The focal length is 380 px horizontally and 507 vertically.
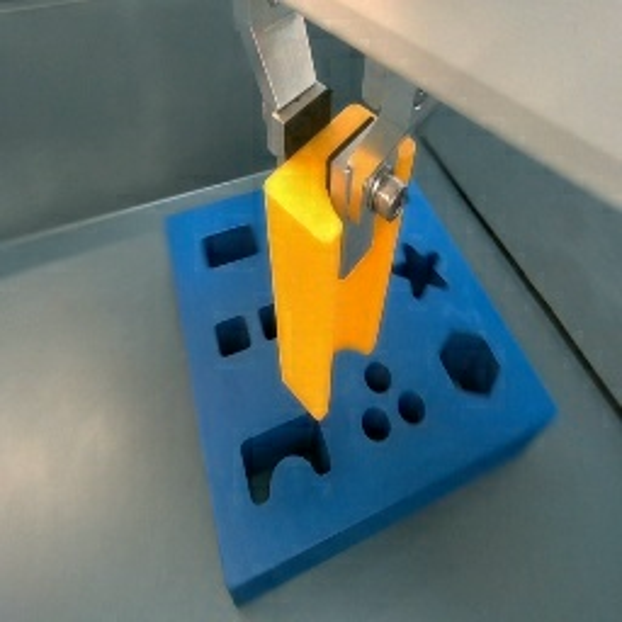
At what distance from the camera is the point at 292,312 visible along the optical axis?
0.497ft

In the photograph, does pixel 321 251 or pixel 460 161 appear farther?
pixel 460 161

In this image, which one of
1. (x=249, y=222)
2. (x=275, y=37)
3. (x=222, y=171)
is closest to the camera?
(x=275, y=37)

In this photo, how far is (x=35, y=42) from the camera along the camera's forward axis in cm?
30.2

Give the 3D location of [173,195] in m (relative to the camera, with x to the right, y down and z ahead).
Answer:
(-0.144, -0.095, 0.417)

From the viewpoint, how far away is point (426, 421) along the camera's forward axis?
247 millimetres

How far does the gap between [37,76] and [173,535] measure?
29.9cm

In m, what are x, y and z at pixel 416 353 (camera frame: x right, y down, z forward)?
(0.081, 0.023, 0.271)

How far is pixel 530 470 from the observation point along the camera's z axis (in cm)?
28.6

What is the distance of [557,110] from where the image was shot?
0.061m

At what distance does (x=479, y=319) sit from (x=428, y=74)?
0.804 feet

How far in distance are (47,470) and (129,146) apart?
0.761 feet

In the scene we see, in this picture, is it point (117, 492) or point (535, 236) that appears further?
point (535, 236)

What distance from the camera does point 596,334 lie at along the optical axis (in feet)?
1.055

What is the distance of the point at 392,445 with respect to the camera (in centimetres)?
23.9

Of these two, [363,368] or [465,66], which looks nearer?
[465,66]

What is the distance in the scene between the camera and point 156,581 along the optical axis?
0.242m

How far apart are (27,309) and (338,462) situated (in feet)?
0.973

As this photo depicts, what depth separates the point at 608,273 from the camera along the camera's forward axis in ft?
1.016

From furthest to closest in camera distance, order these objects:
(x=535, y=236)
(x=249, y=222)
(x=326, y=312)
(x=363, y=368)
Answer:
(x=535, y=236), (x=249, y=222), (x=363, y=368), (x=326, y=312)

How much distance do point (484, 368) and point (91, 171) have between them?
0.381 m

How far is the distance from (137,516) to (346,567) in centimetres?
14.5

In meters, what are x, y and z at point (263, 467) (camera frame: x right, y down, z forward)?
(-0.028, 0.083, 0.266)
